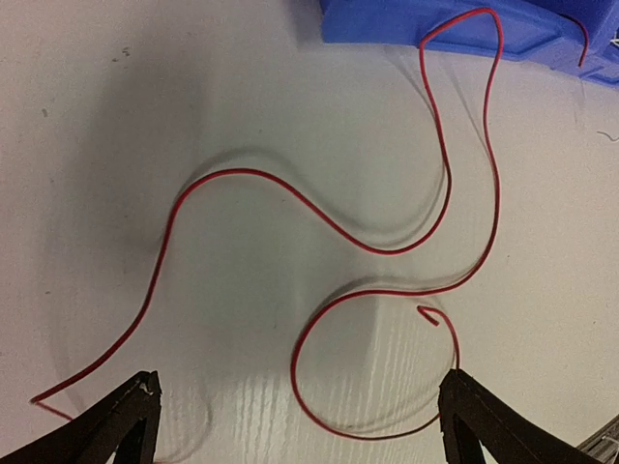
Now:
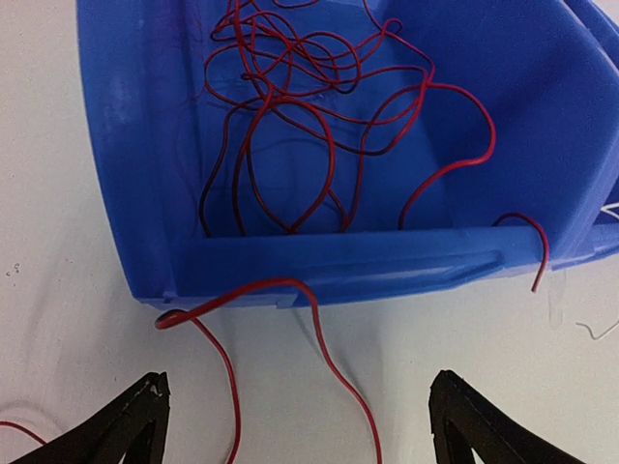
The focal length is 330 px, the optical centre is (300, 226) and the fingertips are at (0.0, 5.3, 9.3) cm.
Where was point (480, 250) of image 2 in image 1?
[547, 22]
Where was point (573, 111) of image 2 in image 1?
out of view
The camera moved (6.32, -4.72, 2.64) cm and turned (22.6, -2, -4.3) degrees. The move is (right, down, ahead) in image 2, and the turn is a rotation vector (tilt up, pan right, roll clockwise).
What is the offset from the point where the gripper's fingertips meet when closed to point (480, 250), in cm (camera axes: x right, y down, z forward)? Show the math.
In image 1: (547, 22)
Lens distortion: too large to triangulate
Depth by eye ≈ 9.5 cm
Right of the camera ≈ 5.8 cm
Down from the camera ≈ 0.8 cm
From the fingertips = (right, down, depth) - fingertips = (5.8, 0.8, 9.5) - (0.0, 5.3, 9.3) = (5.8, -4.5, 0.2) cm
Would closing now pinch that exact spot? no
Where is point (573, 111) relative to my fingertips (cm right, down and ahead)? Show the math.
In image 1: out of view, so can't triangulate
Depth by eye ≈ 8.6 cm
Right of the camera ≈ 9.9 cm
Down from the camera ≈ -4.2 cm
From the fingertips = (right, down, depth) - fingertips = (9.9, -4.2, 8.6) - (0.0, 5.3, 9.3) = (9.9, -9.5, -0.7) cm
Would closing now pinch that exact spot? no
